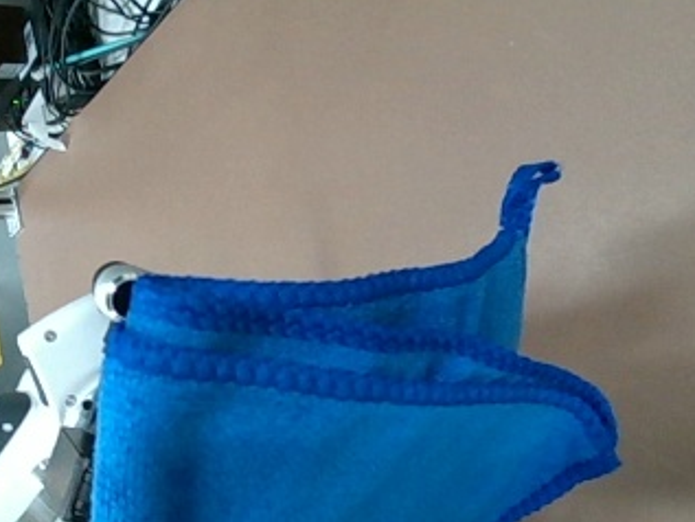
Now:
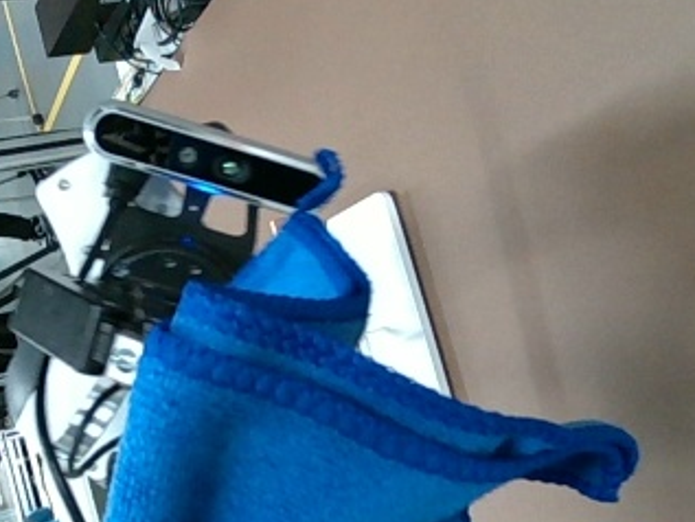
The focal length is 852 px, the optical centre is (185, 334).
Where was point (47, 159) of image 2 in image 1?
out of view
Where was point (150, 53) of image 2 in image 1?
[37, 132]
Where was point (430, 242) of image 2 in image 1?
hidden
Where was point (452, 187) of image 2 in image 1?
hidden
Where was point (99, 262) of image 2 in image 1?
moved
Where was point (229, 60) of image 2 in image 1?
[110, 150]
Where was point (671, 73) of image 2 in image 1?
[473, 237]
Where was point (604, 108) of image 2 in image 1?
[420, 257]
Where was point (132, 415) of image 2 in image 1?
moved
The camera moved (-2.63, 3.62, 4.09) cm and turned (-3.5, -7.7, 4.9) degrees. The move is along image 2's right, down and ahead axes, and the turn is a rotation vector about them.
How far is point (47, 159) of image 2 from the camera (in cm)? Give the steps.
Same point in image 1: out of view, so can't triangulate
Depth by eye ≈ 134.7 cm
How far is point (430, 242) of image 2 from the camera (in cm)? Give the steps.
Same point in image 1: hidden, so can't triangulate
Depth by eye ≈ 74.8 cm
